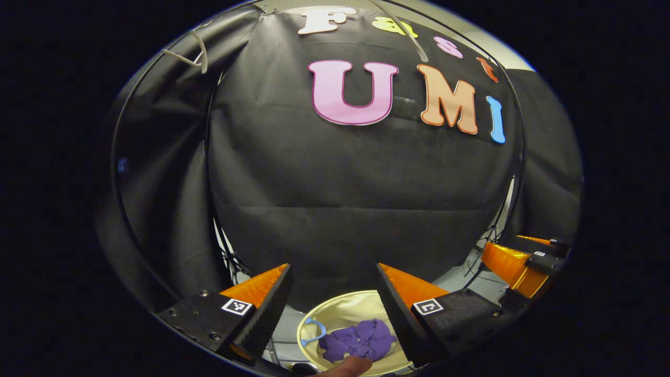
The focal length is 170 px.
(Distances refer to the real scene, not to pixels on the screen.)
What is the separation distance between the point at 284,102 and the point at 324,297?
93.1 centimetres

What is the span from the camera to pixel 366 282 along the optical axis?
63.4cm

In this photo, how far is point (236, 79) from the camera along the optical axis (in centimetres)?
38.3

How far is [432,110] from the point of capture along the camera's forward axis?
46.1cm

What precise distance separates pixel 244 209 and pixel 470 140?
3.002 ft

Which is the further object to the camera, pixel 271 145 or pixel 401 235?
pixel 401 235

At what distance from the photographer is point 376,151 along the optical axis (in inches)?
20.11

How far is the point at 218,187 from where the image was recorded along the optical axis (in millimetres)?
460

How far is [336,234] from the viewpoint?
1.817ft

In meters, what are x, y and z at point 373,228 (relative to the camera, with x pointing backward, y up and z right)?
(-0.564, -0.150, 0.136)

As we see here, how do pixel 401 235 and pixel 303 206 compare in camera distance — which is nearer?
pixel 303 206

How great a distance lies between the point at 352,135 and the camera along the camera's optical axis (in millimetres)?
497

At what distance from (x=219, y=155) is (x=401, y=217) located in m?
0.674

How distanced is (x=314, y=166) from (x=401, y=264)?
58.1 cm

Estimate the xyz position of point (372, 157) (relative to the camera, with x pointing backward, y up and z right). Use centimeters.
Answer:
(-51.4, 12.2, 12.1)

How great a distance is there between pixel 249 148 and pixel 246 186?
13.7 centimetres

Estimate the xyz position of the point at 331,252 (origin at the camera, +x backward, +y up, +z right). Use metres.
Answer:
(-0.568, -0.253, -0.012)

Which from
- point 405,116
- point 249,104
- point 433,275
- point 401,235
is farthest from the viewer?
point 433,275

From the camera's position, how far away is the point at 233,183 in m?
0.467

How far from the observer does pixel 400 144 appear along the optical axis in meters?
0.508

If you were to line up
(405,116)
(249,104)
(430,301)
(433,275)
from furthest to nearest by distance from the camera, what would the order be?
(433,275), (405,116), (249,104), (430,301)

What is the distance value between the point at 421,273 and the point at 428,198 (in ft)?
1.540

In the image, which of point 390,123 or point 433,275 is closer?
point 390,123
